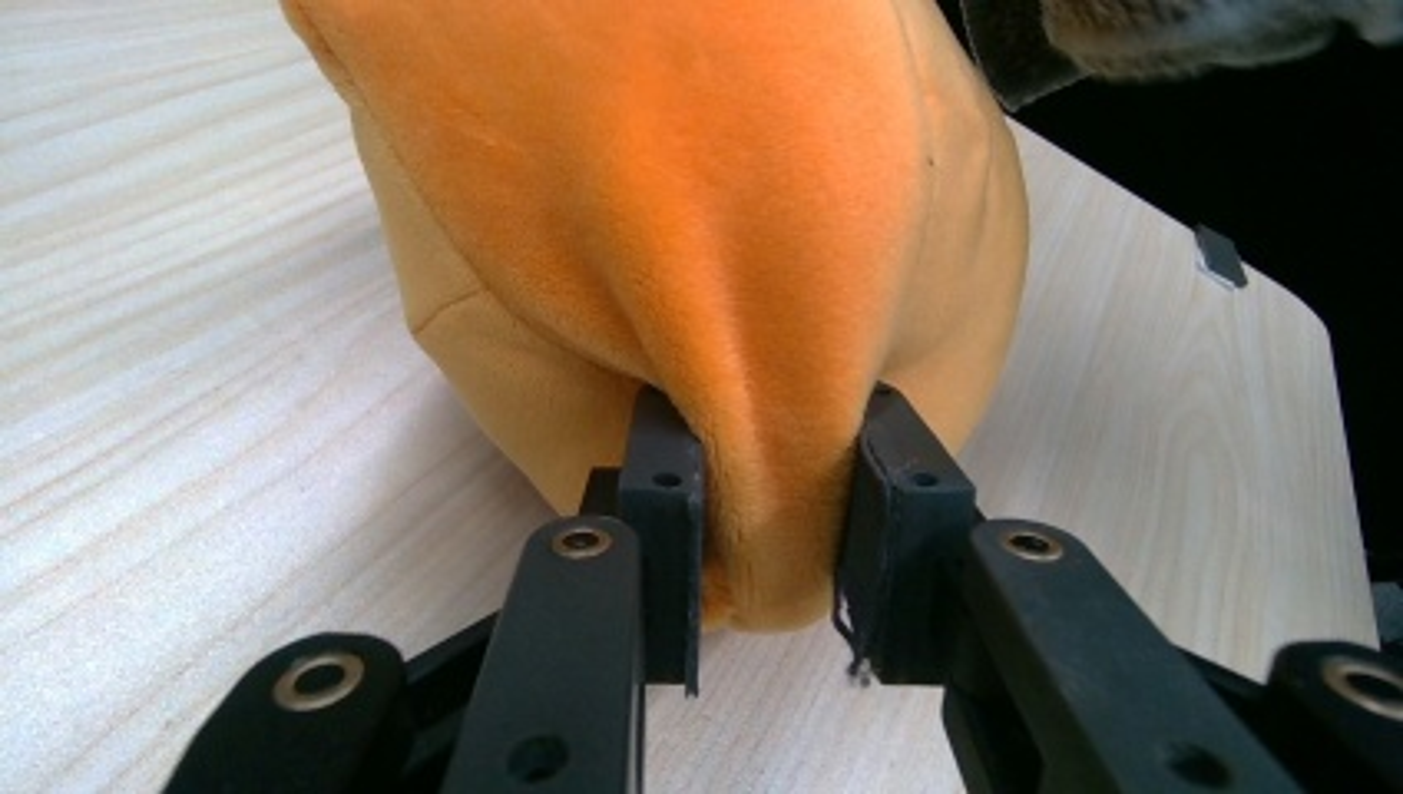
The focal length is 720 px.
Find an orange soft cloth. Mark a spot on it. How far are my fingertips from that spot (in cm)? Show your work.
Where the fingertips would meet: pixel (762, 444), depth: about 11.4 cm
Orange soft cloth: pixel (699, 183), depth: about 7.9 cm
Ahead = object depth - fingertip depth = 7.9 - 11.4 = -3.5 cm
Right of the fingertips: about -1.0 cm
Down from the fingertips: about -3.1 cm
Straight-line distance = sqrt(ahead^2 + right^2 + down^2) = sqrt((-3.5)^2 + (-1.0)^2 + (-3.1)^2) = 4.8 cm
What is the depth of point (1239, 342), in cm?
31.5
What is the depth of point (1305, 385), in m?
0.309
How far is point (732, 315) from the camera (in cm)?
8.2
